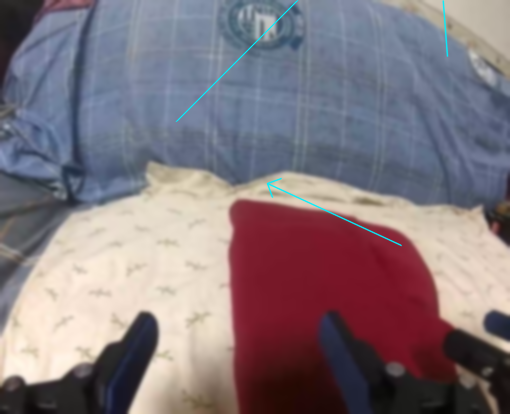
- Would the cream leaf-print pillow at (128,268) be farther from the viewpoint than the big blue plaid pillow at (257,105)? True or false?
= false
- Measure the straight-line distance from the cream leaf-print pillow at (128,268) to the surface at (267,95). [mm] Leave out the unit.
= 355
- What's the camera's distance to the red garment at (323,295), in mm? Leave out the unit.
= 197
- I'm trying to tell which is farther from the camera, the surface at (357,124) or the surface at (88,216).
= surface at (357,124)
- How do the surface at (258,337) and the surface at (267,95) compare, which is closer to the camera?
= surface at (258,337)
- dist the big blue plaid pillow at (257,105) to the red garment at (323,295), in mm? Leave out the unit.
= 355
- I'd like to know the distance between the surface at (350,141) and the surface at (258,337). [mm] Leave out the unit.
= 407
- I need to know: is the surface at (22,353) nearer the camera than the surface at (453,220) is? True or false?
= true
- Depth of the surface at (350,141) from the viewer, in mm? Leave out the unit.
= 475
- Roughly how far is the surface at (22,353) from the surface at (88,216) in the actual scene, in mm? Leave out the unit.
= 248
